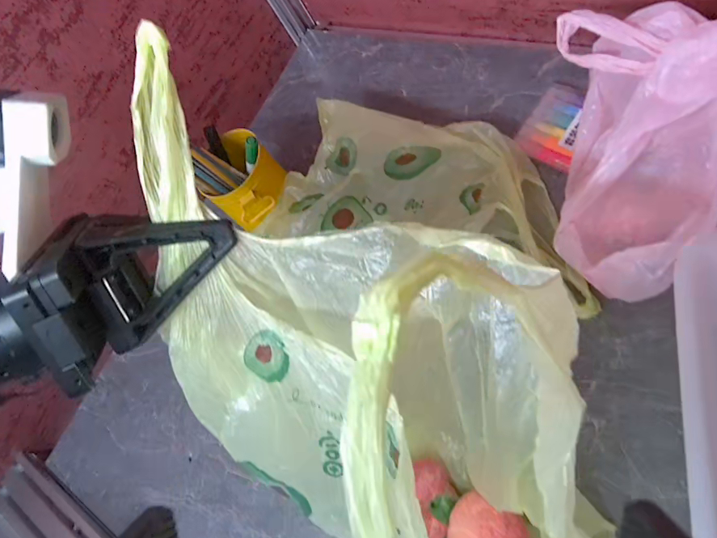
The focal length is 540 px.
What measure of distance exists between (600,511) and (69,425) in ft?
2.141

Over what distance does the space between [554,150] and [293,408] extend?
404 mm

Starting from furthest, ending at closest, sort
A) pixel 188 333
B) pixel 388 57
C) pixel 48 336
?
pixel 388 57, pixel 188 333, pixel 48 336

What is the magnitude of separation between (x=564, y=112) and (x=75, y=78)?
59.5 cm

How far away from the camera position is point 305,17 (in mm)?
907

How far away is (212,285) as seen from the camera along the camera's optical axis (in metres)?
0.335

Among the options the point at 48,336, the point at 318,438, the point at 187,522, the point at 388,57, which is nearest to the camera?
the point at 48,336

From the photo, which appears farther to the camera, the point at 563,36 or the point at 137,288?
the point at 563,36

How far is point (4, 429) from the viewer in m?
0.747

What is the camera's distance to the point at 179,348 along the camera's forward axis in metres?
0.346

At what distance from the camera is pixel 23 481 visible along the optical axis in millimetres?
749

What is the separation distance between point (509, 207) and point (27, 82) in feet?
1.866

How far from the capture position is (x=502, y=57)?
0.697m

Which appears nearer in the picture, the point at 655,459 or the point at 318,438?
the point at 318,438

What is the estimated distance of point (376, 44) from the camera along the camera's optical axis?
81.2 centimetres

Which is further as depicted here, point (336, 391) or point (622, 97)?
point (622, 97)

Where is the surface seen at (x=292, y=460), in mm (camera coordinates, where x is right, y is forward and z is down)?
(-43, 381, 119)

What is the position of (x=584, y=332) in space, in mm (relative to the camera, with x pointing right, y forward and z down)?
(218, 514, 55)

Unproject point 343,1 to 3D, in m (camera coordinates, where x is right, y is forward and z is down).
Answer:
(-0.023, 0.836, -0.395)

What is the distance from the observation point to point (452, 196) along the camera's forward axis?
595mm

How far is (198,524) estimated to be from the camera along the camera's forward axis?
0.615 meters

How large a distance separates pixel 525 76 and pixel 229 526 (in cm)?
59.4

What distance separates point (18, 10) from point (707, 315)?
2.458 feet
